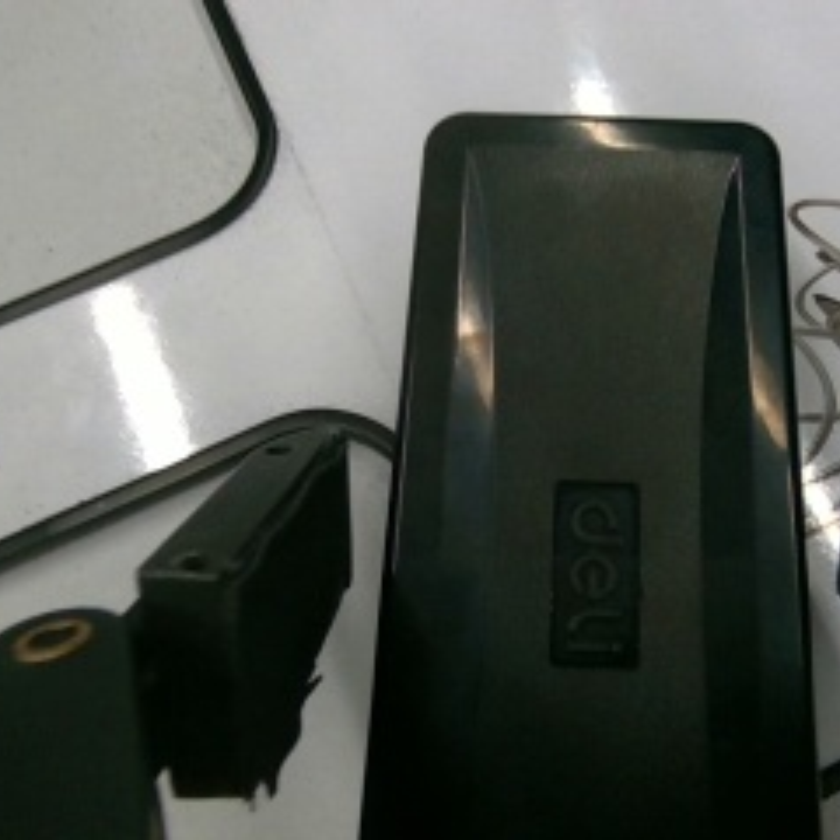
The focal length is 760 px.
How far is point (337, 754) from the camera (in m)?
0.112
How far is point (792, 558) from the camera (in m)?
0.088
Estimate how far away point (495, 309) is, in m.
0.097
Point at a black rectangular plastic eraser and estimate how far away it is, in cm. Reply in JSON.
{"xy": [586, 474], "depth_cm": 9.0}
